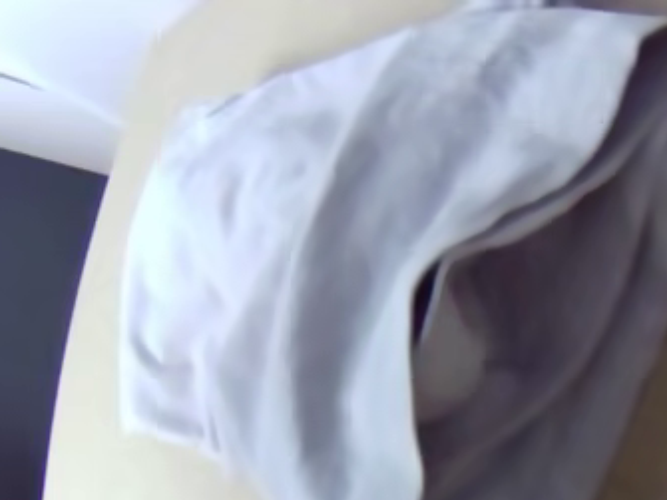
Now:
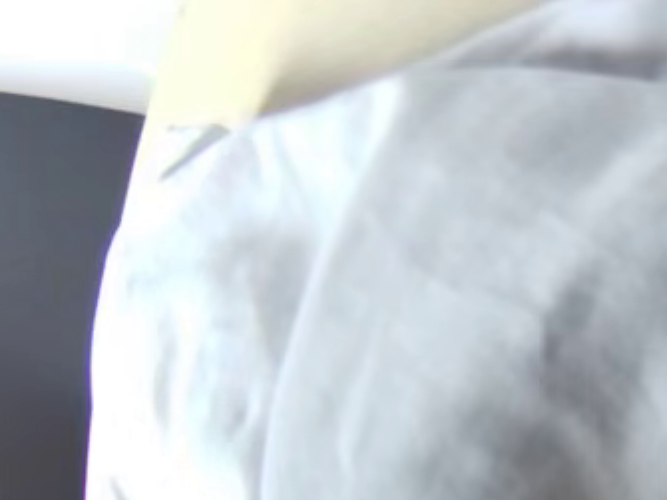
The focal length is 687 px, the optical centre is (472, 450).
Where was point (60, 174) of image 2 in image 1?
[2, 221]
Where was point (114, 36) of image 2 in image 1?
[85, 81]
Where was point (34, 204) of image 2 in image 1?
out of view
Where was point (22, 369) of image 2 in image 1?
out of view
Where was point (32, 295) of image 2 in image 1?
out of view
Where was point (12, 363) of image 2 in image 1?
out of view
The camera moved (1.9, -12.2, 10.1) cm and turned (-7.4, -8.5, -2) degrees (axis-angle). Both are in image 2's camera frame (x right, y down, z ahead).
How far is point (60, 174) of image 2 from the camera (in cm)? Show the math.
Same point in image 1: (2, 221)
Lens distortion: too large to triangulate
Estimated depth ≈ 114.5 cm
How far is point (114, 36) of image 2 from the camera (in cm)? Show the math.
Same point in image 1: (85, 81)
Lens distortion: too large to triangulate
Estimated depth ≈ 58.9 cm
